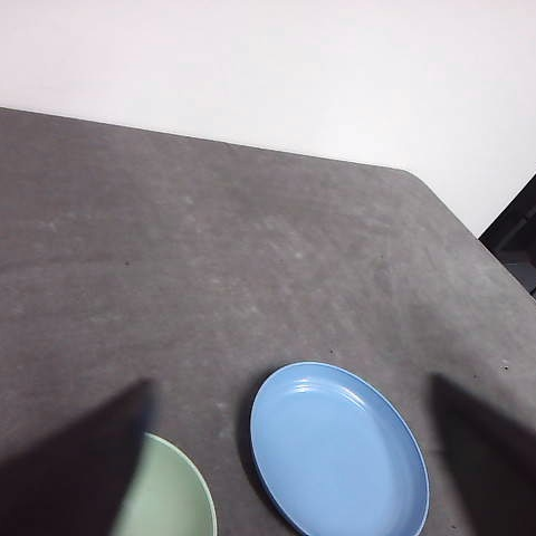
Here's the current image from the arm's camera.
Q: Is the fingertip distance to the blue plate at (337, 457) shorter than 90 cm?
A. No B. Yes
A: B.
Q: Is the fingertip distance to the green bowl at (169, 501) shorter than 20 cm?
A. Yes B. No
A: B.
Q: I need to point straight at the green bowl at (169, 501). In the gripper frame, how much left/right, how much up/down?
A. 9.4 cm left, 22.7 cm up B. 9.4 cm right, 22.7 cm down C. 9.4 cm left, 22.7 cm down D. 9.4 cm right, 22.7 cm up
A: C.
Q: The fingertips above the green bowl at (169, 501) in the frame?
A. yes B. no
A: A.
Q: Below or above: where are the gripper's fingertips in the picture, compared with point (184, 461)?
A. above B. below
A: A.
